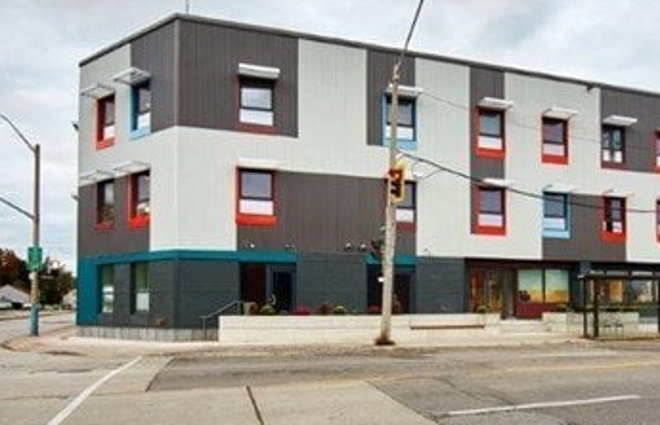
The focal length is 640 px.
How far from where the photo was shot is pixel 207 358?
17.2m

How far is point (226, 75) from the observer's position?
26.0 meters

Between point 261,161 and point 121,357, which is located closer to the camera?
point 121,357

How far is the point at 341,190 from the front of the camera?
1055 inches

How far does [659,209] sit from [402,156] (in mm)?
15502

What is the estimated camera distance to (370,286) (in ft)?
89.6

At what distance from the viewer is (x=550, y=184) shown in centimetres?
3055

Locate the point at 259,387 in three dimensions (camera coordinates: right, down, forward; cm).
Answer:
(-122, 310, 1131)

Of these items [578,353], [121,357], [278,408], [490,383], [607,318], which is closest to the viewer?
[278,408]

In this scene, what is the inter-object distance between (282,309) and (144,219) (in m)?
6.37

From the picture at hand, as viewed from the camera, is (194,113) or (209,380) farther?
(194,113)

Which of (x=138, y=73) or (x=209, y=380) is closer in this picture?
(x=209, y=380)

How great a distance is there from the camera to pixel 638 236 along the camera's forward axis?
3185 centimetres

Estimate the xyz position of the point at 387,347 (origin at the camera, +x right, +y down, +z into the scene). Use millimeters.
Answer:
(1794, 4174, 19499)

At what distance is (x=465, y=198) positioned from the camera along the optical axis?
2896cm

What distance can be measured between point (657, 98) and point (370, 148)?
1712cm

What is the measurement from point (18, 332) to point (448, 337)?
76.9 feet

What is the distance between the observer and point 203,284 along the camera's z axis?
24613mm

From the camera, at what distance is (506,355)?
16194 mm

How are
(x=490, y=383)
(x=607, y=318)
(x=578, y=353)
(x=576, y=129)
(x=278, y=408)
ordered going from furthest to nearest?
(x=576, y=129), (x=607, y=318), (x=578, y=353), (x=490, y=383), (x=278, y=408)

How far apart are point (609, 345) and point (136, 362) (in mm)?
13988

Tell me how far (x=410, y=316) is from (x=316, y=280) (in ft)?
14.3

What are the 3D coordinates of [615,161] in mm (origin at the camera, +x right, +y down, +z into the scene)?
(14777, -2634, 32217)
